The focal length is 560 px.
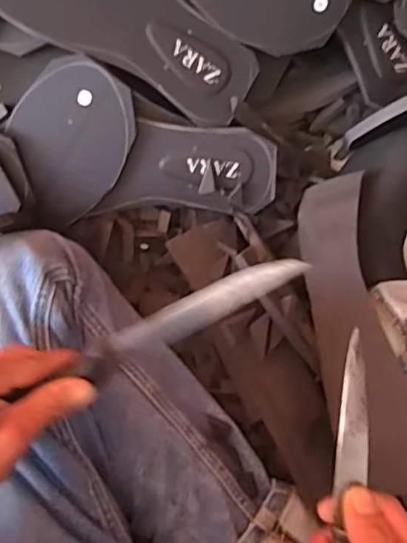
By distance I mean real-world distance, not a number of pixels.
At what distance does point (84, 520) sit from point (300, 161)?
1.176ft

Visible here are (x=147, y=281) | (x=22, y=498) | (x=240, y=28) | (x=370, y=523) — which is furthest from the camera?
(x=147, y=281)

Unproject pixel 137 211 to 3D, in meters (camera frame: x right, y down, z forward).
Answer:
(-0.061, -0.057, 0.515)

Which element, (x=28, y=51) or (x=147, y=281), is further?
(x=147, y=281)

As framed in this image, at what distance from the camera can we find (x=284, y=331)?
0.487 m

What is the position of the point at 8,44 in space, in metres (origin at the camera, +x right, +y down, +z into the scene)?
(-0.158, -0.185, 0.440)

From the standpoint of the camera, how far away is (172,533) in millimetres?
456

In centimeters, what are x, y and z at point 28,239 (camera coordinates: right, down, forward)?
(-13.9, -2.7, 44.2)

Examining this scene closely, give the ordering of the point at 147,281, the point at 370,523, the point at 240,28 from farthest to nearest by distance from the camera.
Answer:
the point at 147,281 → the point at 240,28 → the point at 370,523

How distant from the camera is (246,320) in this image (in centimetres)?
48.2

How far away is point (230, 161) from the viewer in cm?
48.7

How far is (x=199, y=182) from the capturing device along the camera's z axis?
1.629 feet

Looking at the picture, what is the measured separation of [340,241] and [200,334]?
0.150m

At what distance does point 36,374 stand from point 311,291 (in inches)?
9.28

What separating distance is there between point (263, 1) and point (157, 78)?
0.112 metres

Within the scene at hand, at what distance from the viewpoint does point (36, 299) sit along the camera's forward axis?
0.415 metres

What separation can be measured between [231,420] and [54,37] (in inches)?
13.76

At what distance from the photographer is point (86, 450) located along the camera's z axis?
44.0 cm

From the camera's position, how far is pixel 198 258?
492 mm

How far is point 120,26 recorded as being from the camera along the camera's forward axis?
445mm

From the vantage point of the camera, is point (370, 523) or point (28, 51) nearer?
point (370, 523)

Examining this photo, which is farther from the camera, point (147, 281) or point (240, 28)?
point (147, 281)

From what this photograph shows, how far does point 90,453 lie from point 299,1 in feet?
1.327
